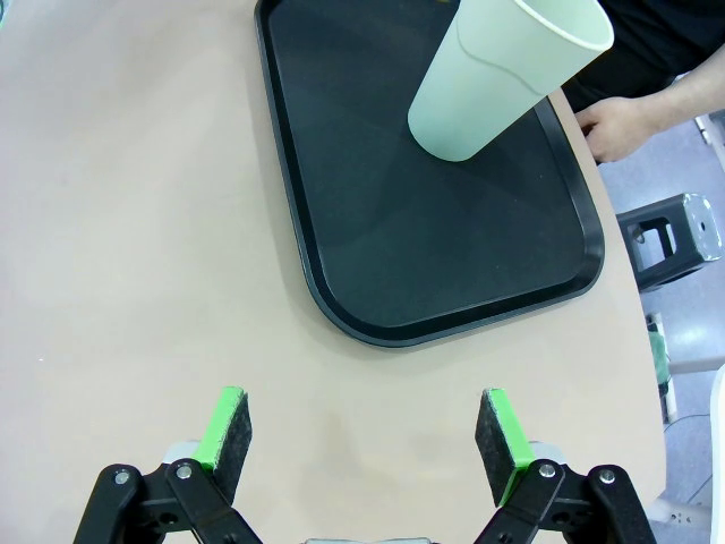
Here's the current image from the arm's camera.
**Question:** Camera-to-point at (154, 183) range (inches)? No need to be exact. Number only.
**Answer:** 10

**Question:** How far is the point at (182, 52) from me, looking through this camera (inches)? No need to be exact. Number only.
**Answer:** 11

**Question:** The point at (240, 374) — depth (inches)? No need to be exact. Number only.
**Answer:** 10

